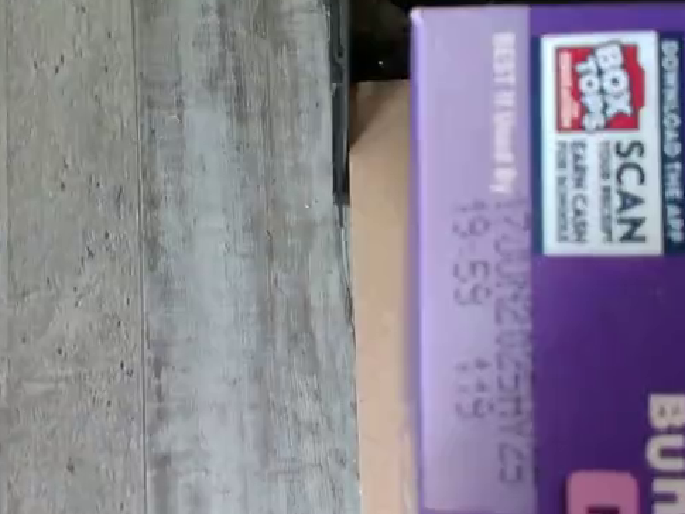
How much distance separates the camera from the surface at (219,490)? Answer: 14.1 inches.
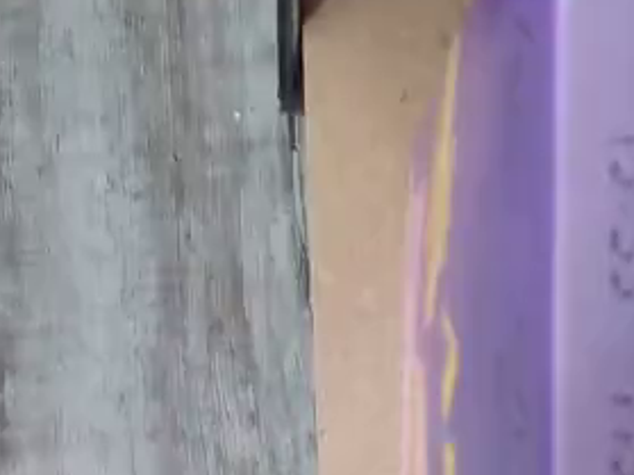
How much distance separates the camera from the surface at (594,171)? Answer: 3.8 inches.
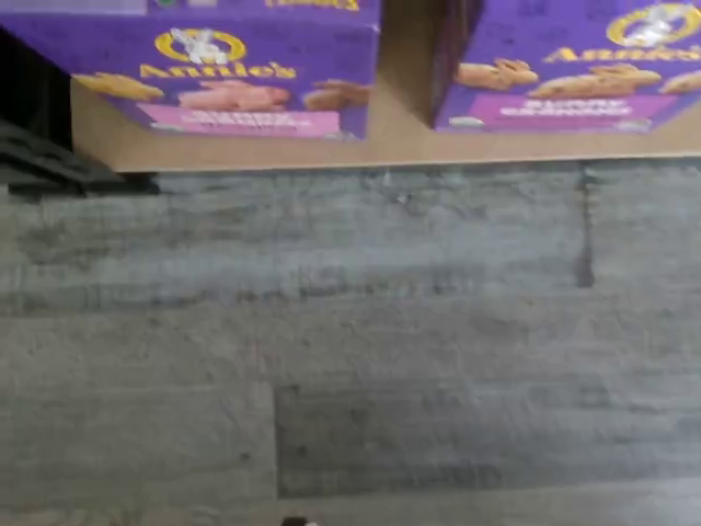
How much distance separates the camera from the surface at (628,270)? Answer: 19.4 inches.
